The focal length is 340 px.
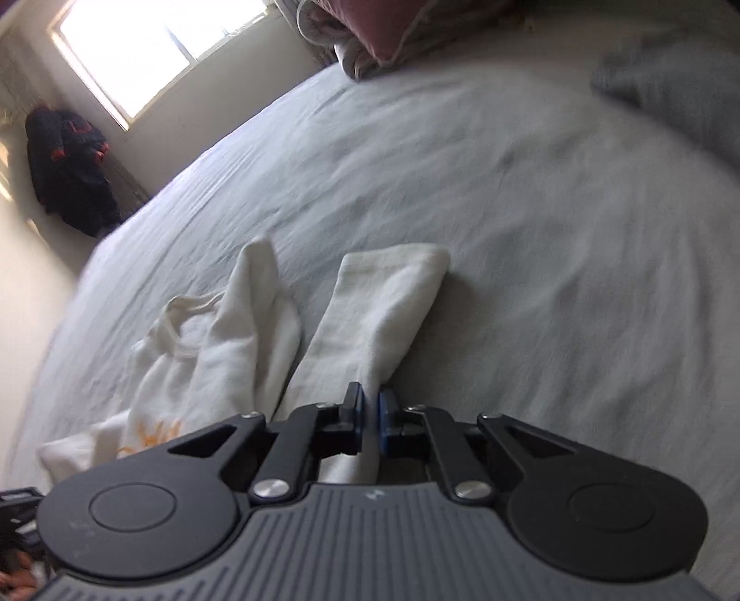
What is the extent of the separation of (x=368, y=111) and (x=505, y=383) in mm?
446

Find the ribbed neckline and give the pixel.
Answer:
(184, 323)

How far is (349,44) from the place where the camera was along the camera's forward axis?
1.987ft

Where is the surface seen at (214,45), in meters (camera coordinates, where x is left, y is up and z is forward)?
(1.059, 1.748, 1.622)

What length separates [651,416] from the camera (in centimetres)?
9.7

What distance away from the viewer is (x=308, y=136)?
514 millimetres

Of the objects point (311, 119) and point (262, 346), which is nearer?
point (262, 346)

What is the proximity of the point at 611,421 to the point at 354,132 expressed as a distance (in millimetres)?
430

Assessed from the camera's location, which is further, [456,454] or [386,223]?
[386,223]

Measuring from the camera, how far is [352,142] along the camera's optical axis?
0.39 meters

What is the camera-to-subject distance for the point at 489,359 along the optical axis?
0.15m

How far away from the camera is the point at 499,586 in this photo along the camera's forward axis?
0.109 feet

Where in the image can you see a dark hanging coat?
(69, 167)

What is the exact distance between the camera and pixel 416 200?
0.829 ft

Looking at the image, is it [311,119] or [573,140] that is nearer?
[573,140]

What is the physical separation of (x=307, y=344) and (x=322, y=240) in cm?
11.7

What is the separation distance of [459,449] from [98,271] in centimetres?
149.2

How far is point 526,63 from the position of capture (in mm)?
320

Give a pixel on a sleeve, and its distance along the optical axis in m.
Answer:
(383, 304), 0.169 m

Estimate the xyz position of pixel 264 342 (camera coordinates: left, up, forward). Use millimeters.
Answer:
(65, -21, 201)
